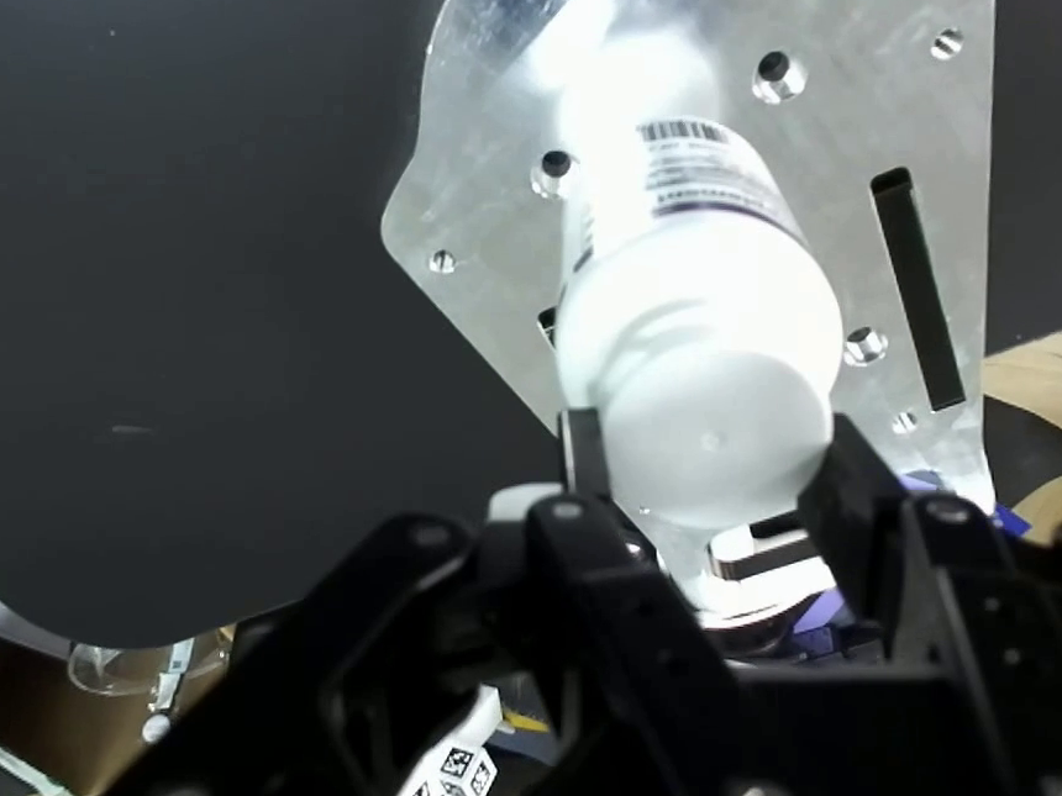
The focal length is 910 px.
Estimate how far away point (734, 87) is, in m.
0.26
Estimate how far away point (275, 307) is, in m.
0.32
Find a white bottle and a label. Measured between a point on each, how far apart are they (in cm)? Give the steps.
White bottle: at (697, 338), depth ≈ 15.2 cm
Label: at (685, 168), depth ≈ 18.8 cm
Gap across the image ≈ 3.7 cm
Depth gap = 18.8 − 15.2 = 3.6 cm
Straight-line distance = √(gap across the image² + depth gap²) = √(3.7² + 3.6²) = 5.2 cm
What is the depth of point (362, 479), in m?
0.37
